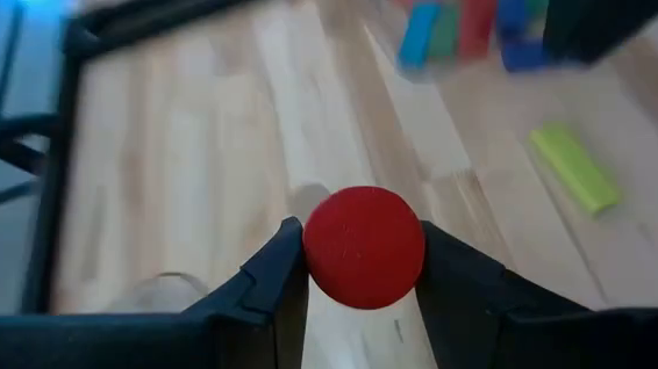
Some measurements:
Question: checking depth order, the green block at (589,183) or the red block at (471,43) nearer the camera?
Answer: The green block, I think.

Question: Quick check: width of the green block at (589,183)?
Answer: Somewhere near 2.7 cm.

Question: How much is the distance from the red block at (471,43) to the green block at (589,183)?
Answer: My estimate is 15.7 cm.

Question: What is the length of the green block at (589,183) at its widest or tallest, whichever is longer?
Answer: Approximately 7.3 cm.

